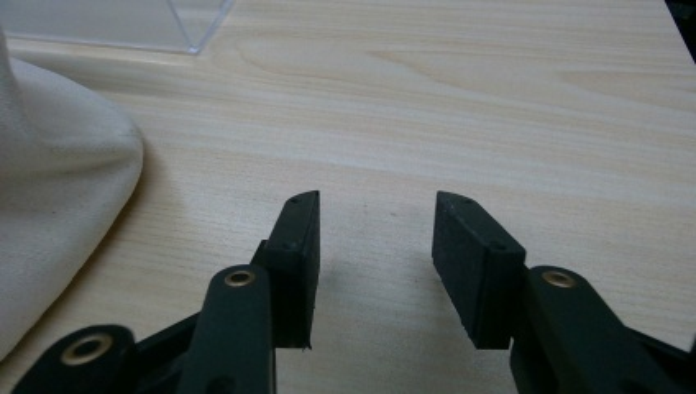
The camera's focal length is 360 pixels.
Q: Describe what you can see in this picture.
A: The two black jaws of my gripper are open above a pale wood-grain surface, with some whitish fabric on the left and the edge of a clear plastic item at the top left.
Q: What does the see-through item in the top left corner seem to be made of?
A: It seems to be made of clear plastic.
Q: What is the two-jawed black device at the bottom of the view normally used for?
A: It is used for gripping and holding objects.
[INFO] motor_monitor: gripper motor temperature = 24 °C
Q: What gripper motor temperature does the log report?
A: 24 °C
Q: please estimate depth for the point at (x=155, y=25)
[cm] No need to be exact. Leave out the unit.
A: 18
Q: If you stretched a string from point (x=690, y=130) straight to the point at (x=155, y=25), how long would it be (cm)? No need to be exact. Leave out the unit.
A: 24
